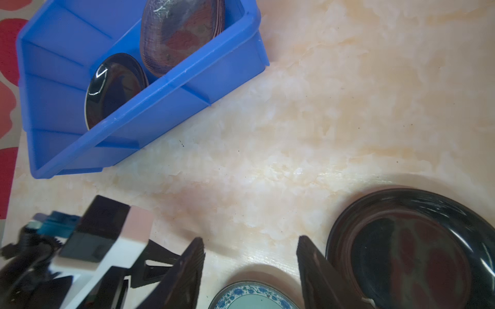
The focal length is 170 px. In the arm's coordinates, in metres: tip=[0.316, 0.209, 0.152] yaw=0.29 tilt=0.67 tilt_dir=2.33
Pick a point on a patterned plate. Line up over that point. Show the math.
Patterned plate: pixel (246, 294)
Where the gripper would land: (284, 203)
Gap right in the picture ≈ -0.052 m
Gap up in the picture ≈ -0.110 m
Picture right, in the arm's axes = (cos(yaw), sin(yaw)) = (cos(0.29), sin(0.29)) = (0.958, 0.286)
Picture up, in the arm's axes = (-sin(yaw), cos(yaw)) = (-0.286, 0.958)
Move = gap right × picture right + gap up × picture up = -0.052 × (0.958, 0.286) + (-0.110) × (-0.286, 0.958) = (-0.018, -0.120) m
Target = tip + move = (0.316, 0.209) + (-0.018, -0.120) = (0.298, 0.089) m
Distance to move = √((-0.018)² + (-0.120)²) = 0.121 m
Lined up before the move (within 0.02 m)? 0.121 ≥ 0.02, so no
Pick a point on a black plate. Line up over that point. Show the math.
Black plate: pixel (411, 247)
Where the gripper would land: (284, 203)
Gap right in the picture ≈ 0.127 m
Gap up in the picture ≈ -0.035 m
Picture right, in the arm's axes = (cos(yaw), sin(yaw)) = (cos(0.29), sin(0.29)) = (0.958, 0.286)
Picture up, in the arm's axes = (-sin(yaw), cos(yaw)) = (-0.286, 0.958)
Move = gap right × picture right + gap up × picture up = 0.127 × (0.958, 0.286) + (-0.035) × (-0.286, 0.958) = (0.132, 0.003) m
Target = tip + move = (0.316, 0.209) + (0.132, 0.003) = (0.448, 0.212) m
Distance to move = √(0.132² + 0.003²) = 0.132 m
Lined up before the move (within 0.02 m)? 0.132 ≥ 0.02, so no
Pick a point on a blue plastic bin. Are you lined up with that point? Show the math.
Blue plastic bin: pixel (74, 32)
Where the gripper would land: (284, 203)
Gap right in the picture ≈ -0.340 m
Gap up in the picture ≈ 0.263 m
Picture right, in the arm's axes = (cos(yaw), sin(yaw)) = (cos(0.29), sin(0.29)) = (0.958, 0.286)
Picture up, in the arm's axes = (-sin(yaw), cos(yaw)) = (-0.286, 0.958)
Move = gap right × picture right + gap up × picture up = -0.340 × (0.958, 0.286) + 0.263 × (-0.286, 0.958) = (-0.401, 0.155) m
Target = tip + move = (0.316, 0.209) + (-0.401, 0.155) = (-0.085, 0.364) m
Distance to move = √((-0.401)² + 0.155²) = 0.430 m
Lined up (within 0.02 m)? 0.430 ≥ 0.02, so no
